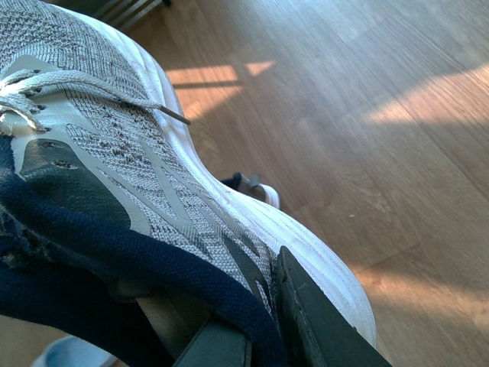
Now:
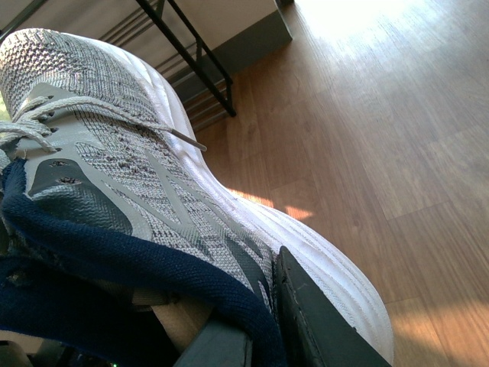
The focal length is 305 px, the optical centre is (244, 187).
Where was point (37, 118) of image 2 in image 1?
moved
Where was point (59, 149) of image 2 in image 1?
moved
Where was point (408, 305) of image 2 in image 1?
hidden
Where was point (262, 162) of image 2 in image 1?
hidden
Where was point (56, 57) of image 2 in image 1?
moved
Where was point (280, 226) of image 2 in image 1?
moved
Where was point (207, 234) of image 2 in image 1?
moved
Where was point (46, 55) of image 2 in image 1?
moved
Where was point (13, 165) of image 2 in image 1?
moved
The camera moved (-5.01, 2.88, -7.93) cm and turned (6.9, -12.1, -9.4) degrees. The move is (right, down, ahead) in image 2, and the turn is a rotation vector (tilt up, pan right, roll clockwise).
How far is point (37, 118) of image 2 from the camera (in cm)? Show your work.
Match in image 1: it moved, so can't triangulate
Depth ≈ 11.1 cm
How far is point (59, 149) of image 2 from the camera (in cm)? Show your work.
Match in image 1: it moved, so can't triangulate
Depth ≈ 9.5 cm
